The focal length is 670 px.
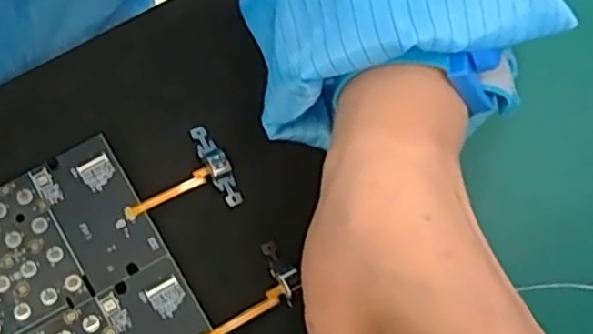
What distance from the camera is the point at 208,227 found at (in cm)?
25.7

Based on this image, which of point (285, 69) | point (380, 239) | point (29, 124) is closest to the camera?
point (380, 239)

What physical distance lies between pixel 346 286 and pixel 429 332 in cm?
2.8

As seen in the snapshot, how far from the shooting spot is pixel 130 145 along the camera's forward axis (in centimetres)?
26.1

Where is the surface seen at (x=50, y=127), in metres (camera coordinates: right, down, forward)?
(-0.099, -0.016, 0.257)

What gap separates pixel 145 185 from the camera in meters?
0.26

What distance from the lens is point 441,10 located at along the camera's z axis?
0.21 metres

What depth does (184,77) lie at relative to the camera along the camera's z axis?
0.27 m

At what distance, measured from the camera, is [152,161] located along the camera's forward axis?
0.26m

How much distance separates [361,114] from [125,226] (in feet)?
0.32

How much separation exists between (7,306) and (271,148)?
0.390 ft

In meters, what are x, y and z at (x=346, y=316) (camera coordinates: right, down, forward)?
(0.015, 0.046, 0.207)

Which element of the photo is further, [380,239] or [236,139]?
[236,139]

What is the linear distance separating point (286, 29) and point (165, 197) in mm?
81

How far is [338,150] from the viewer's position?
8.74 inches

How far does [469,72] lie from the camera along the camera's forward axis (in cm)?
23.0

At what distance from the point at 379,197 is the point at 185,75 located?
0.350 feet

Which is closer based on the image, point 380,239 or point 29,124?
point 380,239

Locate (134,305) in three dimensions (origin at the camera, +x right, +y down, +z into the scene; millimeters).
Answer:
(-61, 52, 242)

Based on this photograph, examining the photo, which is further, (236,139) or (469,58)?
(236,139)

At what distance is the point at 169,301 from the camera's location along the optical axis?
0.24 meters

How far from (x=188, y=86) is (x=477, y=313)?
0.14m

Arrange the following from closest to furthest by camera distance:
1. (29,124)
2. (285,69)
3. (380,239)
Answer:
(380,239), (285,69), (29,124)
